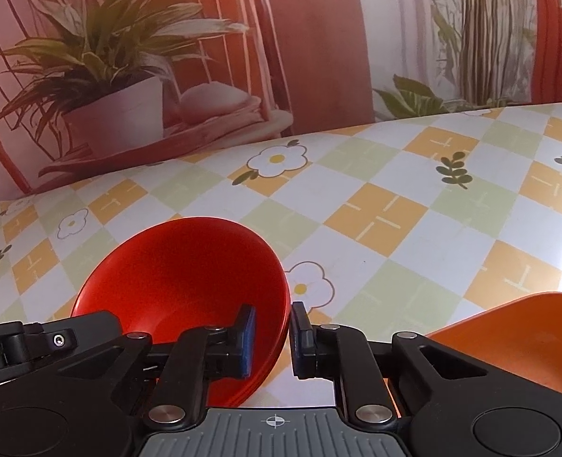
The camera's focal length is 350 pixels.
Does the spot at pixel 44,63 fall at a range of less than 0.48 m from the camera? Yes
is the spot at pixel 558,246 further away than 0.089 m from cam Yes
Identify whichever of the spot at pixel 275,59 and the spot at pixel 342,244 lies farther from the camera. The spot at pixel 275,59
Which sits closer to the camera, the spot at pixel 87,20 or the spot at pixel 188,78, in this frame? The spot at pixel 87,20
